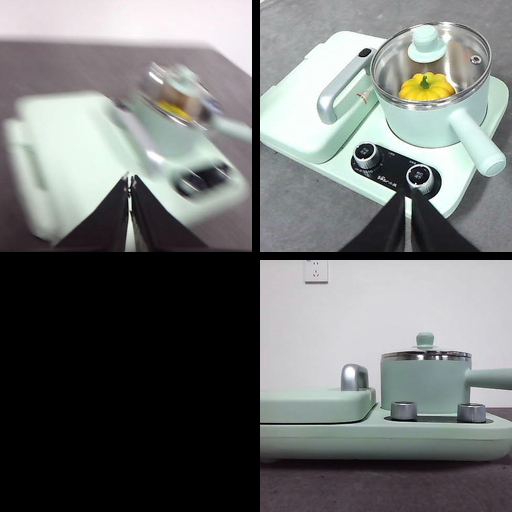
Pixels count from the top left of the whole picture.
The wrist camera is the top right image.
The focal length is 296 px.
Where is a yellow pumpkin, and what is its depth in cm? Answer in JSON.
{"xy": [427, 88], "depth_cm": 39.4}
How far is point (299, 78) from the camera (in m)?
0.49
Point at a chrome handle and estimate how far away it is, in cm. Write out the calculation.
Location: (338, 88)
Endpoints: (320, 118), (366, 48)
Apparent size = √((366 − 320)² + (118 − 48)²) = 84 px
True size ≈ 12.9 cm
Depth = focal length × true size / apparent size = 296 × 12.9 / 84 = 45.5 cm
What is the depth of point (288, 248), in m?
0.41
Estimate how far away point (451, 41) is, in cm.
38.1
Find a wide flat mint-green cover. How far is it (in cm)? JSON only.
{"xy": [302, 112], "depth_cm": 44.2}
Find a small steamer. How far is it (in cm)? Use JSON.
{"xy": [434, 119], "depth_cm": 35.5}
